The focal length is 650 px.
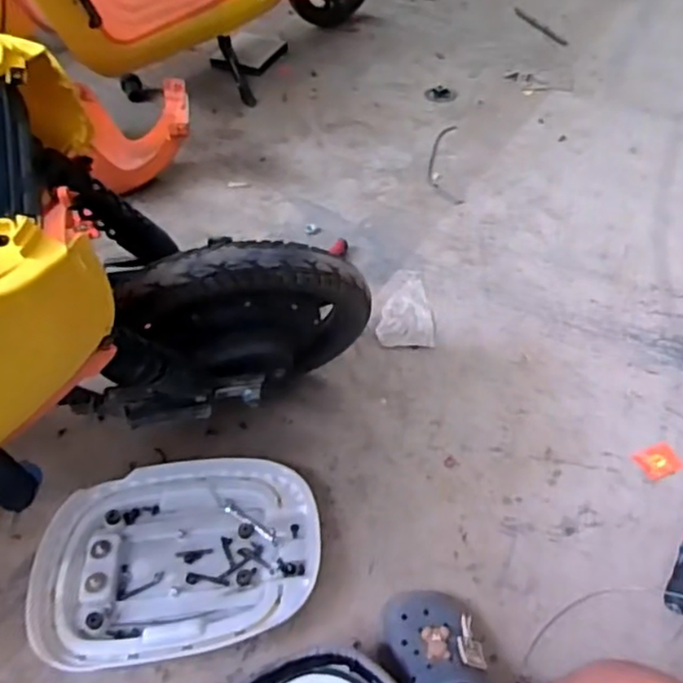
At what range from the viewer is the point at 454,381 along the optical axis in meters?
1.086

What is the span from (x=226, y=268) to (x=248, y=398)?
0.669 feet

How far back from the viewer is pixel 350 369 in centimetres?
110.9

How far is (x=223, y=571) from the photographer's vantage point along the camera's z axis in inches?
34.34

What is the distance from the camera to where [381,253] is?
131.7cm

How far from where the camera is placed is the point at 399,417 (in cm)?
104.4

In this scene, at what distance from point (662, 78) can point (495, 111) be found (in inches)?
20.93

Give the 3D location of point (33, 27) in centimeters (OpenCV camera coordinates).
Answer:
(-62.3, -64.5, 142.6)

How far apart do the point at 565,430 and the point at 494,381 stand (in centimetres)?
14.5

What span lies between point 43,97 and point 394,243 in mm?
803

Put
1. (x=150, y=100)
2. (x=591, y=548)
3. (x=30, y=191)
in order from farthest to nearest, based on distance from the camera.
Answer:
(x=150, y=100) → (x=591, y=548) → (x=30, y=191)

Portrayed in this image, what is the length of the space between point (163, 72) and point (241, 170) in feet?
1.533

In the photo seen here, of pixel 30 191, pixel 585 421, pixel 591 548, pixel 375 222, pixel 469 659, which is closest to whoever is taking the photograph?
pixel 30 191

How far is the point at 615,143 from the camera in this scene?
152.9cm

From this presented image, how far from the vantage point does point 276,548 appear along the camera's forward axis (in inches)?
35.08

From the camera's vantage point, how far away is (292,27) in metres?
1.949

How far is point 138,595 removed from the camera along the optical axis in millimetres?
858

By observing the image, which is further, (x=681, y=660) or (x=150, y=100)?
(x=150, y=100)

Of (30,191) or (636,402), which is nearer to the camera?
(30,191)

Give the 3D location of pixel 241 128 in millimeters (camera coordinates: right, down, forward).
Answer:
(-232, -515, 1617)

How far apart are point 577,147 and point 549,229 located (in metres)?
0.325

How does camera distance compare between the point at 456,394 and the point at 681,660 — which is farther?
the point at 456,394

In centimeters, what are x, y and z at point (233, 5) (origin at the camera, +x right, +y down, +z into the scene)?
(-24.8, -80.2, 159.9)
